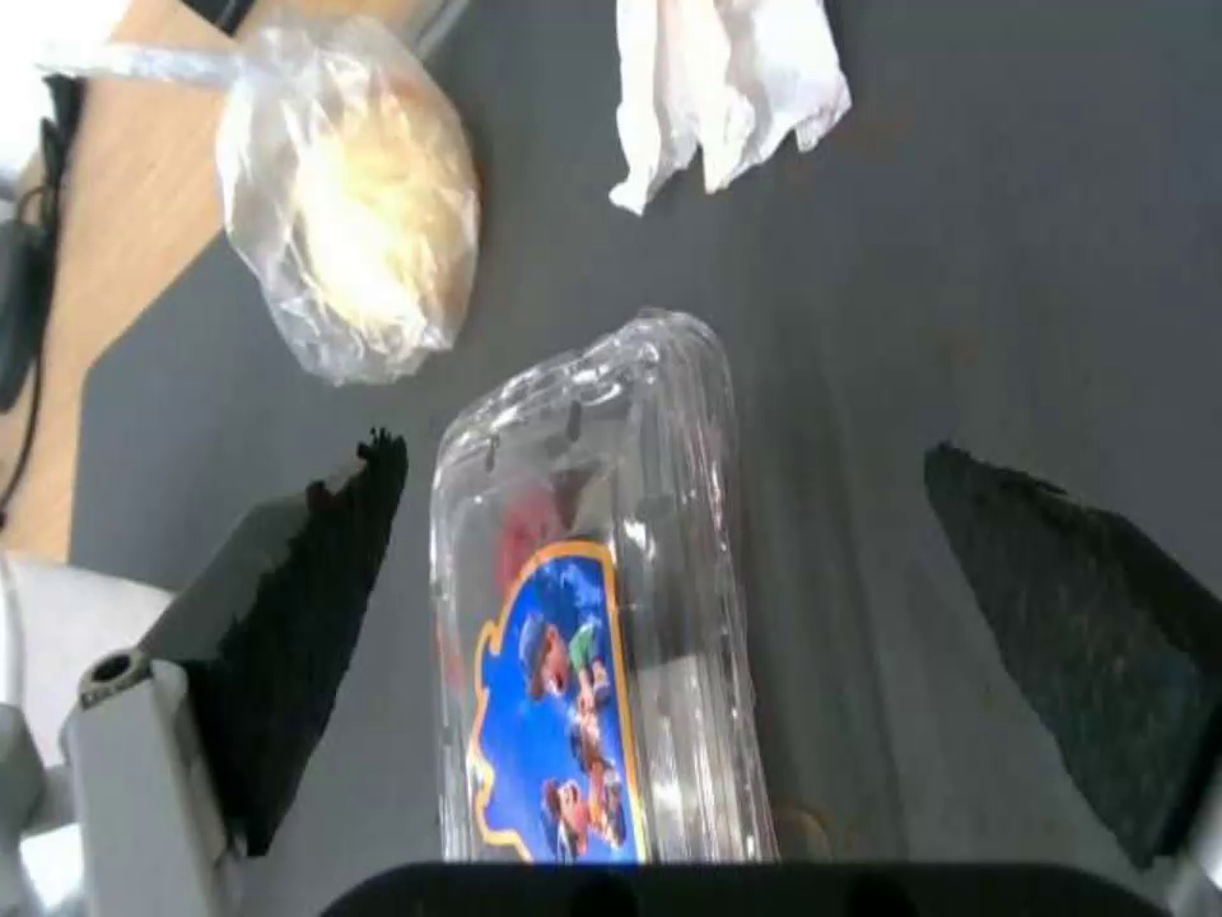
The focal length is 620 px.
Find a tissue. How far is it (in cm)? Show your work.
Position in the image: (727, 91)
Edges: (618, 107), (849, 107)
Apparent span = 849 - 618 = 231 px
Real span ≈ 6.7 cm
Distance = focal length · real span / apparent span = 620 · 6.7 / 231 = 18.0 cm
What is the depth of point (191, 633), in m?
0.072
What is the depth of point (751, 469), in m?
0.179
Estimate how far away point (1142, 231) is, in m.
0.138
